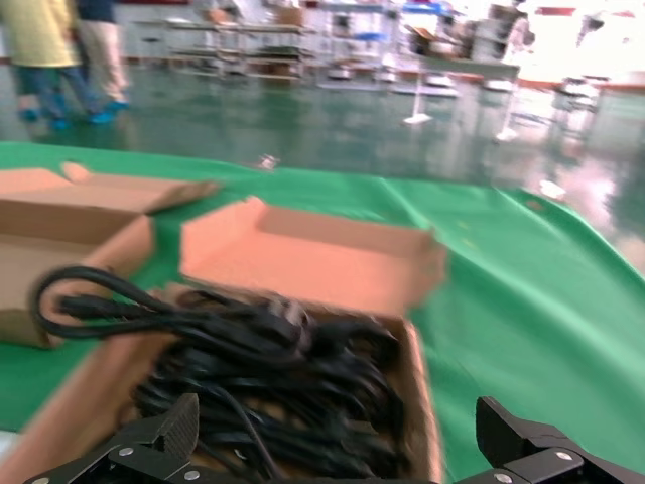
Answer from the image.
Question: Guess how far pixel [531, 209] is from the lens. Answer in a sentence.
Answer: Relative to the camera, pixel [531, 209] sits at a depth of 61.5 centimeters.

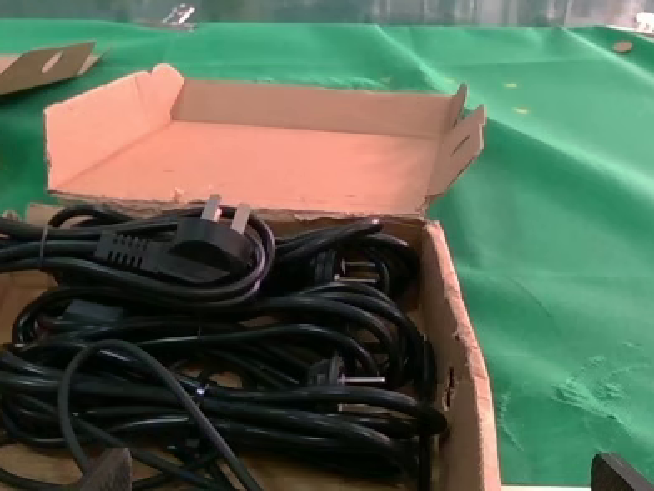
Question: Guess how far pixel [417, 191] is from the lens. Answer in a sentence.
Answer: Relative to the camera, pixel [417, 191] sits at a depth of 39.6 centimeters.

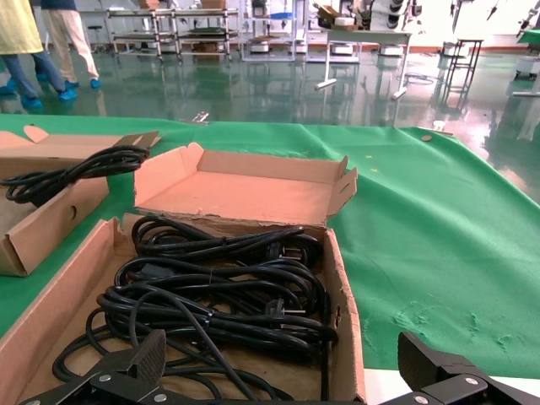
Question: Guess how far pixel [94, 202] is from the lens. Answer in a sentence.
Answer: Relative to the camera, pixel [94, 202] sits at a depth of 44.3 centimeters.

